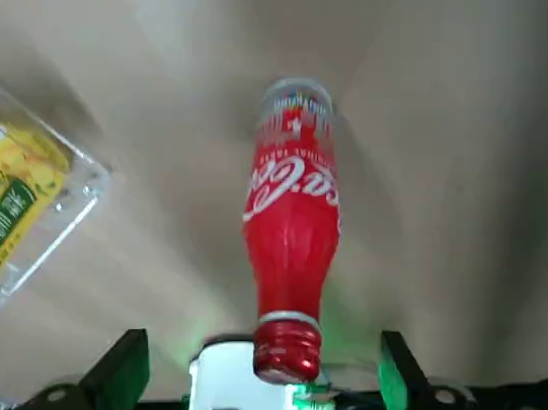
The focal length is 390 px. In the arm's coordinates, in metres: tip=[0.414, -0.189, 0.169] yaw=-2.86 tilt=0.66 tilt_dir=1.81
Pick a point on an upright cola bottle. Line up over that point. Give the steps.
Upright cola bottle: at (292, 250)
Where the gripper would land: (269, 305)
Gap right in the image ≈ 0.009 m
Gap up in the image ≈ 0.005 m
Image right, in the arm's axes = (cos(yaw), sin(yaw)) = (cos(-2.86), sin(-2.86)) = (-0.961, -0.278)
Image up, in the arm's axes = (-sin(yaw), cos(yaw)) = (0.278, -0.961)
Move = gap right * image right + gap up * image up = 0.009 * (-0.961, -0.278) + 0.005 * (0.278, -0.961) = (-0.007, -0.007) m
Target = tip + move = (0.414, -0.189) + (-0.007, -0.007) = (0.407, -0.196) m
Length of the move = sqrt((-0.007)^2 + (-0.007)^2) = 0.010 m
Lined up before moving (within 0.02 m)? 0.010 < 0.02, so yes
